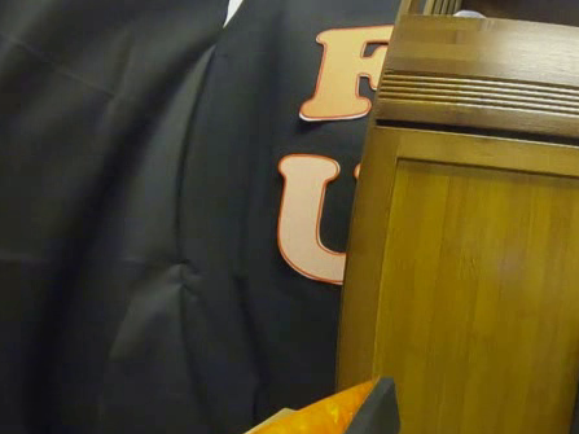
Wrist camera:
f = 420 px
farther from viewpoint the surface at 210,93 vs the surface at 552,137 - The surface at 210,93
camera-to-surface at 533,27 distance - 0.347 meters
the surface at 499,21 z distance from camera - 0.368 meters
